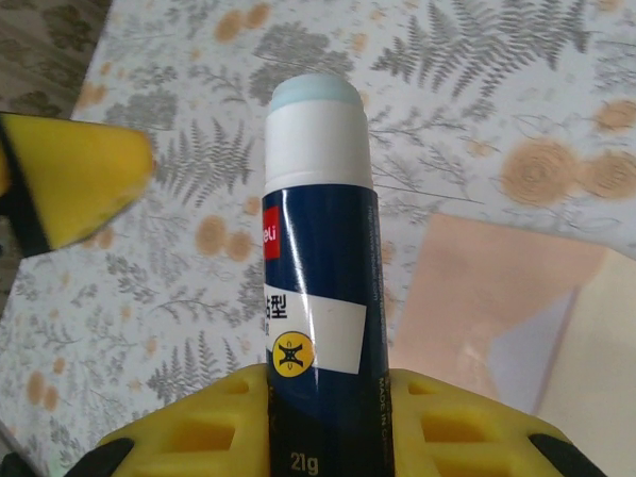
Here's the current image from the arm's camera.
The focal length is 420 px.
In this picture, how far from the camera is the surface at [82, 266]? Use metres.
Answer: approx. 0.520 m
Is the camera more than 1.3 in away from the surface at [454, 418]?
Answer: yes
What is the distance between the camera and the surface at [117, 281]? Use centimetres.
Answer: approx. 47.7 cm
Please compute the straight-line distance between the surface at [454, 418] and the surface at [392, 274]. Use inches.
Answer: approx. 9.3 in
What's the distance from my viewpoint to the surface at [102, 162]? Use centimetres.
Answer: approx. 16.3 cm
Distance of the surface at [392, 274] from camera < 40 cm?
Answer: yes
